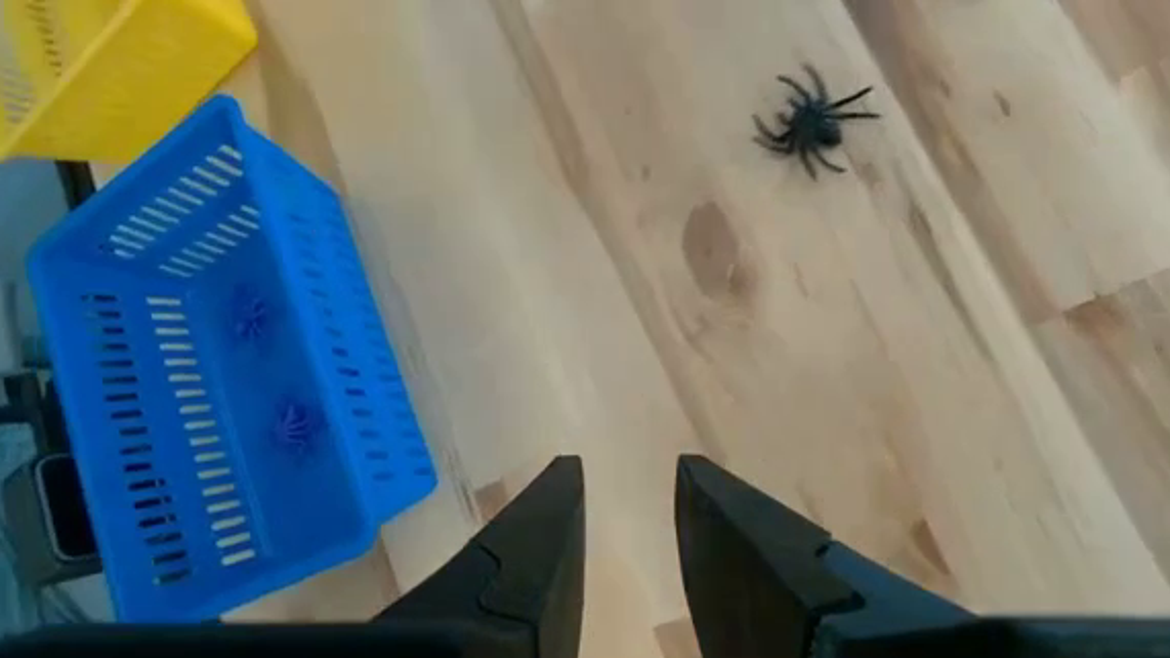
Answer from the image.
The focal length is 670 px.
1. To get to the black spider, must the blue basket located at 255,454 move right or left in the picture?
right
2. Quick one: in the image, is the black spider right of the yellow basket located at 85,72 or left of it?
right
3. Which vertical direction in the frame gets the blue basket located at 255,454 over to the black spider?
up
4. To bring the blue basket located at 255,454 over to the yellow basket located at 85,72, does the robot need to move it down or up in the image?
up
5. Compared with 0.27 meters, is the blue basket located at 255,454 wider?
no
